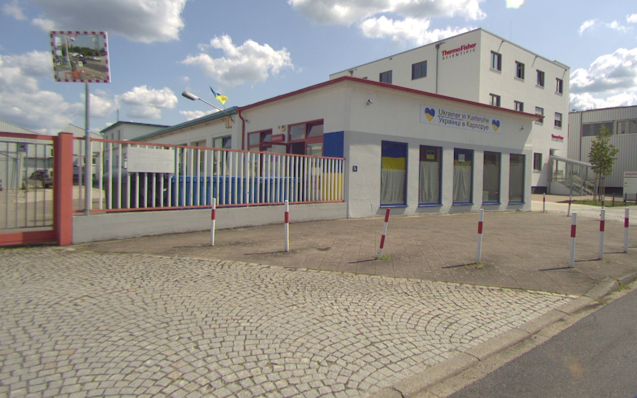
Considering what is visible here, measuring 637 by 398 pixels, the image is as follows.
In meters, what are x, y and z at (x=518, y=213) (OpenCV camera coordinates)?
(8.55, 0.58, 16.54)

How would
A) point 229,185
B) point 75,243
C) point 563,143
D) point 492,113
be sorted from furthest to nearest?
point 563,143 > point 492,113 > point 229,185 > point 75,243

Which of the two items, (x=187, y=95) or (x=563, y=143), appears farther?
(x=563, y=143)

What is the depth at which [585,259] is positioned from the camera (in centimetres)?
707

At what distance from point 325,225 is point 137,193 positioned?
4760 mm

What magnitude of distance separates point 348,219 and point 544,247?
236 inches

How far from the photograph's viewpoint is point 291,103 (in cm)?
1606

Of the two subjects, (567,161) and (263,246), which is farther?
(567,161)

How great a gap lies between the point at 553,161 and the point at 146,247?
42.6 m

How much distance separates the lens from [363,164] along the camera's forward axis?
44.7 ft

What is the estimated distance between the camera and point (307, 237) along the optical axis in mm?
9108

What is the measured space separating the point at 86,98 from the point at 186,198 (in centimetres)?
298

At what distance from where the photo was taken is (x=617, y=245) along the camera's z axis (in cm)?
876

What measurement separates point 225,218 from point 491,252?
20.4 ft

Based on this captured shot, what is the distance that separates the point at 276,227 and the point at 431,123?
818 cm

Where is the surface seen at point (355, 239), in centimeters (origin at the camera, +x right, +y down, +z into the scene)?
(86, 89, 905)

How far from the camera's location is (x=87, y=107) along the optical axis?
25.4ft

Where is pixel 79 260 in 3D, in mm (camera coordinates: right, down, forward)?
(-3790, 937, 6556)

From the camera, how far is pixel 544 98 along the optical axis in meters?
38.7

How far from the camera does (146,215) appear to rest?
8.72 meters

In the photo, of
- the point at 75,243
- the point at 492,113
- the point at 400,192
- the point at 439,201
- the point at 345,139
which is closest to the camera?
the point at 75,243

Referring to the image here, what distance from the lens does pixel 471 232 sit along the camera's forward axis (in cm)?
1023

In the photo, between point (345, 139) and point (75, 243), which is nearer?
point (75, 243)
